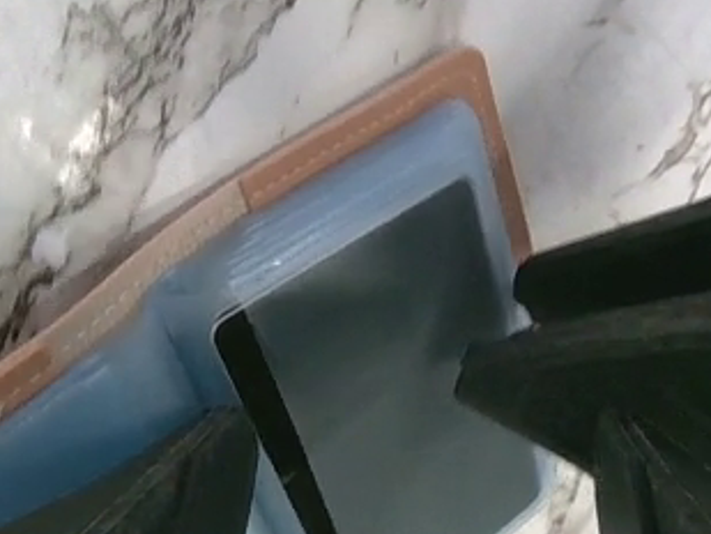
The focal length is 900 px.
Question: what is distance between the point at column 394, row 238 and the dark blue-grey credit card at column 399, row 387
Give it in m.
Answer: 0.029

Question: Range to the dark blue-grey credit card at column 399, row 387 in m?
Answer: 0.170

Question: Which would the camera see as farther away: the point at column 426, row 392 or the point at column 10, row 60?
Answer: point at column 426, row 392

Question: What distance is there between the point at column 436, row 489 and the point at column 392, row 475 in m?
Answer: 0.013

Question: Is the point at column 394, row 238 more distant from the camera than 0.1m?
Answer: Yes.

